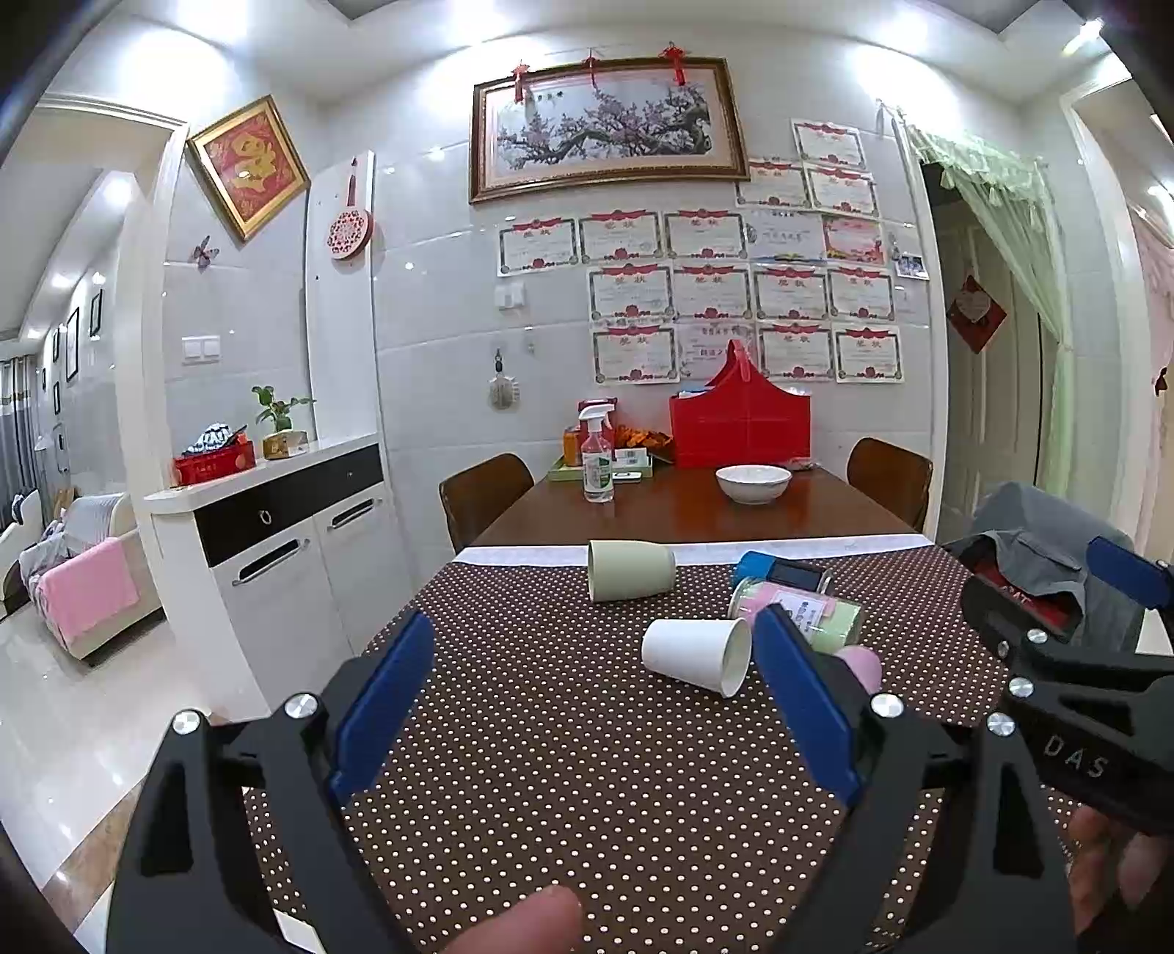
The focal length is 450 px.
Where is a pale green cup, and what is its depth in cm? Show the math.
Location: (630, 571)
Edge pixels: (631, 541), (631, 600)
Size in pixels = 600 - 541 = 59 px
Actual size ≈ 7.6 cm
Distance from the camera = focal length × actual size / size in pixels = 450 × 7.6 / 59 = 58.0 cm
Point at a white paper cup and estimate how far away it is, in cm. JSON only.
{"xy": [698, 652], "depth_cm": 37.1}
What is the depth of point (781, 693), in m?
0.091
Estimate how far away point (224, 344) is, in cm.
110.1
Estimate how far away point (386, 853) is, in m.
0.214
